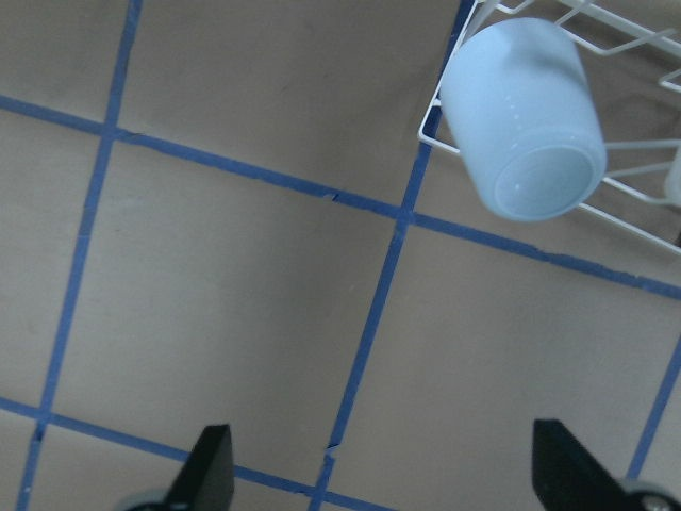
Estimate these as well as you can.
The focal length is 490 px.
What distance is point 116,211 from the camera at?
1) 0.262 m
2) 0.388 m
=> 2) 0.388 m
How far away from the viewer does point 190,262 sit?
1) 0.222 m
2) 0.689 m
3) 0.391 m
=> 3) 0.391 m
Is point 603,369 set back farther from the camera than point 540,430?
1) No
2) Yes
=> 2) Yes
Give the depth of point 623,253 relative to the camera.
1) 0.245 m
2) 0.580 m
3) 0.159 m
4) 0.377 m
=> 4) 0.377 m
